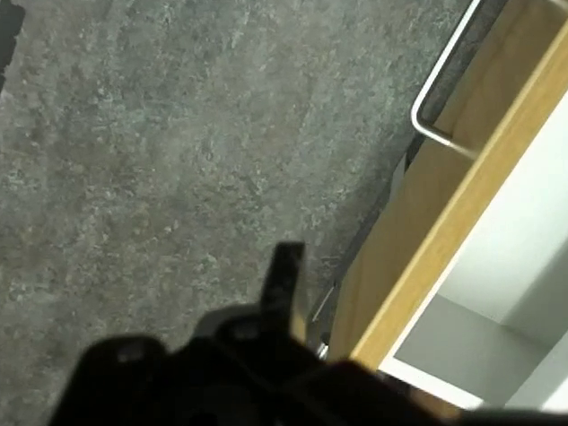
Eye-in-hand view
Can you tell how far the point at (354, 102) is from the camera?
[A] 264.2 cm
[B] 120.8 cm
B
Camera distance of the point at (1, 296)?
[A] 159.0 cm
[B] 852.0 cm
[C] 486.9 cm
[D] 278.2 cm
A
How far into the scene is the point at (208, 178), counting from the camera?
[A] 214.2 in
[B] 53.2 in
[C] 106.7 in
B
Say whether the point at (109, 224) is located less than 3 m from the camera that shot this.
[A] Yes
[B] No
A
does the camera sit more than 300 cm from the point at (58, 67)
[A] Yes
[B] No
B
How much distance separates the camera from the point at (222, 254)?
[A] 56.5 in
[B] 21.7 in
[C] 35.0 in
A
